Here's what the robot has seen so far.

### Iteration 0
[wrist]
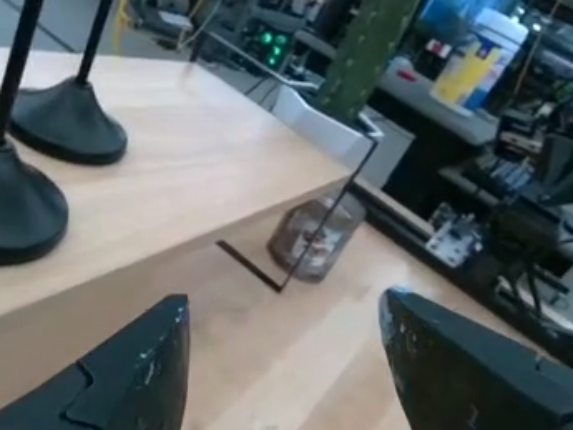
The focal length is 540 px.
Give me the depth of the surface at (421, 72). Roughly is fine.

155 centimetres

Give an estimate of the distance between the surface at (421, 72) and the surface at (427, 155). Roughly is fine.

49 centimetres


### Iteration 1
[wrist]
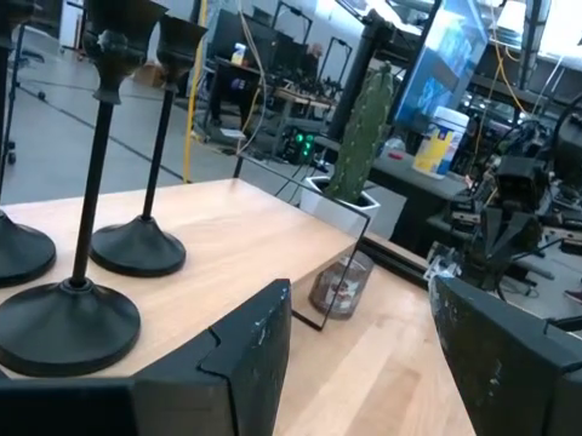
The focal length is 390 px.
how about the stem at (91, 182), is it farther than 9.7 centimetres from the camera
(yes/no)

yes

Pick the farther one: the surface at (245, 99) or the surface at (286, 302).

the surface at (245, 99)


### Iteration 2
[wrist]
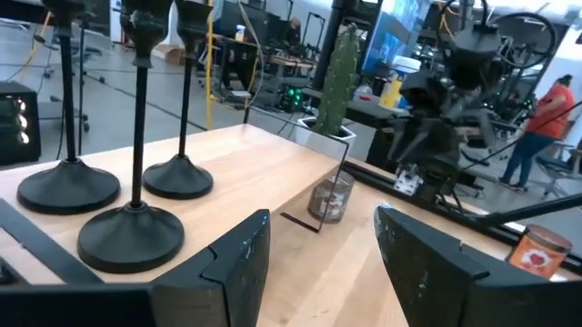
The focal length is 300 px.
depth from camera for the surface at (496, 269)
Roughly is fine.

6 centimetres

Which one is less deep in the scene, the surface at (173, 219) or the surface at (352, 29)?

the surface at (173, 219)

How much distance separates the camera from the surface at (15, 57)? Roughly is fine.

314 centimetres

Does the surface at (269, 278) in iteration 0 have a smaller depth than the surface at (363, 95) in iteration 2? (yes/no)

yes

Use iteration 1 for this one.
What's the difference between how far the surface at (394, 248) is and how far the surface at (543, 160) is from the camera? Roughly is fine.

44 centimetres

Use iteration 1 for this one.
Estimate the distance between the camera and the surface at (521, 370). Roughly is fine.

6 centimetres

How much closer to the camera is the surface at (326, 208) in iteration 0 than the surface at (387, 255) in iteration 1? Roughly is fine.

31 centimetres

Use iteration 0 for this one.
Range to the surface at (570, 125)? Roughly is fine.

58 centimetres

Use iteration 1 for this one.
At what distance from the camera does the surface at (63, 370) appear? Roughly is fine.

19 centimetres

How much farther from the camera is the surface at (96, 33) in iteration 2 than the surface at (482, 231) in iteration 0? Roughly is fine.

469 centimetres

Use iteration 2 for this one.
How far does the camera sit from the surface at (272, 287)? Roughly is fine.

40 centimetres

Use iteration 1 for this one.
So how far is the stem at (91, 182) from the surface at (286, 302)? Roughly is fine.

14 centimetres

